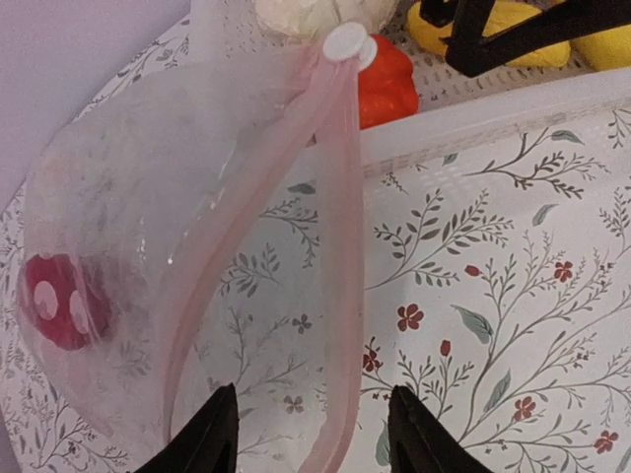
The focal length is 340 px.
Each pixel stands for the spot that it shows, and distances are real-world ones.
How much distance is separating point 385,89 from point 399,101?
0.033 ft

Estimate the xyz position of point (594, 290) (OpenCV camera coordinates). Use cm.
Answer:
(17.8, 3.7, 15.9)

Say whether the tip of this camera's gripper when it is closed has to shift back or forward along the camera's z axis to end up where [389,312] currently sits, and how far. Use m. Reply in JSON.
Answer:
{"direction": "forward", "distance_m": 0.103}

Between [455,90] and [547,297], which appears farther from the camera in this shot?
[455,90]

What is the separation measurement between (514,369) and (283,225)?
0.178 metres

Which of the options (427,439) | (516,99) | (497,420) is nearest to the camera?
(427,439)

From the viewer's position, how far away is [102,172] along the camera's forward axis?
0.325m

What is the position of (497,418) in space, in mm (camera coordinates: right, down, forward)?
(111, 112, 160)

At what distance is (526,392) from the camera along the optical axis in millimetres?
159

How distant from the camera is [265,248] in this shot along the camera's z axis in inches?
9.14

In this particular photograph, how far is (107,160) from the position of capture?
1.072ft

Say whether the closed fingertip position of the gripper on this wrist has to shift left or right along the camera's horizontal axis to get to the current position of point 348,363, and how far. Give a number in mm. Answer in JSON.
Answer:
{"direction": "right", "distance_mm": 22}

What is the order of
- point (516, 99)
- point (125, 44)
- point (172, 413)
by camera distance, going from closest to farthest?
point (516, 99) < point (172, 413) < point (125, 44)

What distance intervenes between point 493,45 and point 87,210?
0.390m

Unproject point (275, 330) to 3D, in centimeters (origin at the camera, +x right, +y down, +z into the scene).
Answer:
(-2.4, 6.5, 21.5)

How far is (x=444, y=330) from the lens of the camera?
0.606ft

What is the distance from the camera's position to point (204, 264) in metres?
0.258

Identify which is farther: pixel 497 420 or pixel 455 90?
pixel 455 90

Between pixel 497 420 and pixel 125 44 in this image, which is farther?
pixel 125 44

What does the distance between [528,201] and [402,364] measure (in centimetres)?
13.1

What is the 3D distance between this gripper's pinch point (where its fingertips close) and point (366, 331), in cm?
11.0

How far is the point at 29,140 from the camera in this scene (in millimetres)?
351

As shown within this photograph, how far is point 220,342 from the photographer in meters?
0.226

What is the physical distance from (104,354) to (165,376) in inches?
3.12

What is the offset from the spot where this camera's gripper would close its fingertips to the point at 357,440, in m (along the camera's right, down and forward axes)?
(0.028, 0.079, 0.088)

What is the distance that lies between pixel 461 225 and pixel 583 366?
12.4 cm

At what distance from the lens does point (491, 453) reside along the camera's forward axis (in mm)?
155
